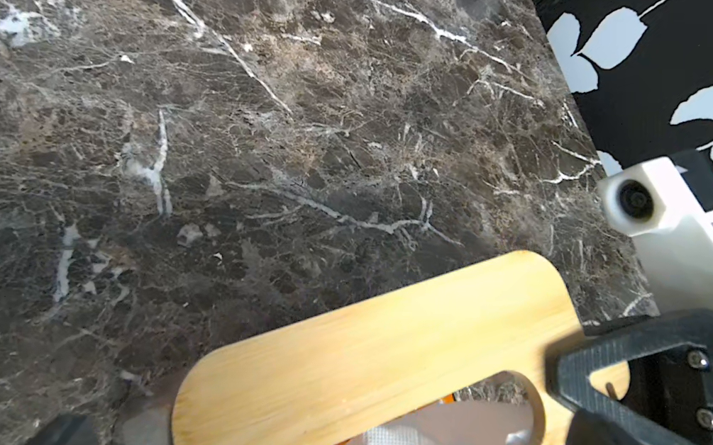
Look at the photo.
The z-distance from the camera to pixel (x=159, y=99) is 31.4cm.
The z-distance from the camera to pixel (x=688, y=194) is 24.2cm.
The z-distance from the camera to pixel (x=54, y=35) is 28.3cm.
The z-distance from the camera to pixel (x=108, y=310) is 25.9cm.
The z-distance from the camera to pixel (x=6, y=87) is 25.8cm.
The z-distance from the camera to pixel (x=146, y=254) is 28.0cm.
